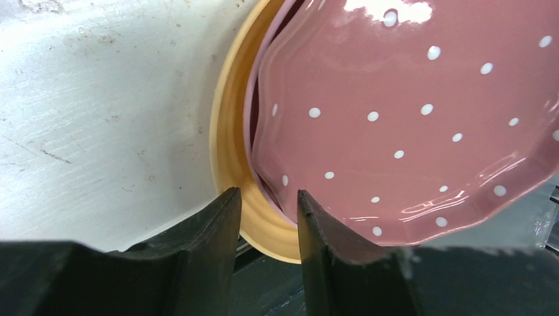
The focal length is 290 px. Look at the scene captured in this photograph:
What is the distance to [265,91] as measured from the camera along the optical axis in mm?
146

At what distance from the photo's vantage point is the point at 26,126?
0.12 meters

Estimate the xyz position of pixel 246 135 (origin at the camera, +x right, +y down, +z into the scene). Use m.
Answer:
(-0.017, -0.014, 0.152)

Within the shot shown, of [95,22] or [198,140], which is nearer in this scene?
[95,22]

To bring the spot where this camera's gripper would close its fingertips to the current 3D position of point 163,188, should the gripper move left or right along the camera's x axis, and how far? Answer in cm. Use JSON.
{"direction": "left", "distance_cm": 5.8}

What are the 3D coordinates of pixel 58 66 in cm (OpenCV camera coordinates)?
(-9.1, -4.0, 11.6)

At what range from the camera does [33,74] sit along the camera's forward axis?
114 millimetres

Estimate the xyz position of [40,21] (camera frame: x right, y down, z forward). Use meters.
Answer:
(-0.092, -0.054, 0.109)

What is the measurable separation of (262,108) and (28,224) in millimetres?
123

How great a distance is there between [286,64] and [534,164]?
0.17m

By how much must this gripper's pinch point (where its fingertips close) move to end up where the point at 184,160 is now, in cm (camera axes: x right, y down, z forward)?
(-4.7, -1.8, 0.8)

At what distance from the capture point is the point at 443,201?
199 mm

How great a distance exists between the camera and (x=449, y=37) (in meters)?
0.15

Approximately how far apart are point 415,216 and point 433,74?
10.1cm

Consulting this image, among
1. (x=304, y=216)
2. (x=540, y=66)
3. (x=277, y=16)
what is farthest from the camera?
(x=540, y=66)

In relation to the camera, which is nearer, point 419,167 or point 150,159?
point 150,159

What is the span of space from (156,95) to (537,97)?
215 mm

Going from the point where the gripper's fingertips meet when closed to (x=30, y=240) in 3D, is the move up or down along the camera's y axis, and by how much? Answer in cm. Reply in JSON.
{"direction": "down", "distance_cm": 2.2}

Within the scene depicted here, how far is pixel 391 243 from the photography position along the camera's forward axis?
7.89 inches

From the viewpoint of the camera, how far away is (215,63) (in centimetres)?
14.8

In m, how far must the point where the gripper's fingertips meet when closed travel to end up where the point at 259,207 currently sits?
0.03

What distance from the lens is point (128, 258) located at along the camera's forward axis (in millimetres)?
41

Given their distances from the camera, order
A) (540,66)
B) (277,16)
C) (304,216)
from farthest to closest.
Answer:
(540,66) > (277,16) > (304,216)

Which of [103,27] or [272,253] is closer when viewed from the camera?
[103,27]

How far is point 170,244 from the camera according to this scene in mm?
75

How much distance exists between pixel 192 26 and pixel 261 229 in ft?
0.39
